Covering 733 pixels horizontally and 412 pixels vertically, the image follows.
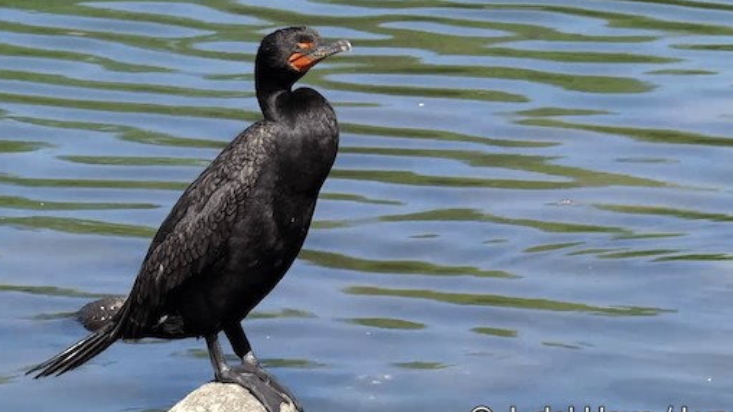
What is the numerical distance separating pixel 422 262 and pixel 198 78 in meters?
5.50

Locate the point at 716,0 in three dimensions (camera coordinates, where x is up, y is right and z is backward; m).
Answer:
(1.21, 2.05, -28.65)

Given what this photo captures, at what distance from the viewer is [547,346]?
726 inches

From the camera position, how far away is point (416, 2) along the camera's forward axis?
94.1ft

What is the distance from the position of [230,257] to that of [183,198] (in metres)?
0.54

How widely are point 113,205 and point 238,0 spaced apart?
21.8 feet

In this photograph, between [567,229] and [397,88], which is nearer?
[567,229]

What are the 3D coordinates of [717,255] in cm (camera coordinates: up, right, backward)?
(-21, 148, -2054)

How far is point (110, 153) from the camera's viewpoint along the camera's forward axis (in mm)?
23616

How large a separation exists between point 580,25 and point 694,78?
216 cm

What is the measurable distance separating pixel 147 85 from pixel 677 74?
2.79 meters

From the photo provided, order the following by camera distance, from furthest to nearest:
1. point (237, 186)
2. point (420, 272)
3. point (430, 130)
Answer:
point (430, 130) > point (420, 272) > point (237, 186)

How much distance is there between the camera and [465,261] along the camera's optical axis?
20613 millimetres

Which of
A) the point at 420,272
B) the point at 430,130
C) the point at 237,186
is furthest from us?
the point at 430,130

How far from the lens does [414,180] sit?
22736 mm

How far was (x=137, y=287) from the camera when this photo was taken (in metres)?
17.3

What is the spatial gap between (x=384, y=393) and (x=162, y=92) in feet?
26.3

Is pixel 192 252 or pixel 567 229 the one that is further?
pixel 567 229

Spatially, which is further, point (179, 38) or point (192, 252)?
point (179, 38)

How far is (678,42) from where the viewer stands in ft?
88.9

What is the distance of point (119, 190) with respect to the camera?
74.0ft

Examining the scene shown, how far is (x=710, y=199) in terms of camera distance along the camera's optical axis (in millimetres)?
22027

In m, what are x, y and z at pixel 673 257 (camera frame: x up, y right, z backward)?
(-0.22, 1.29, -20.53)
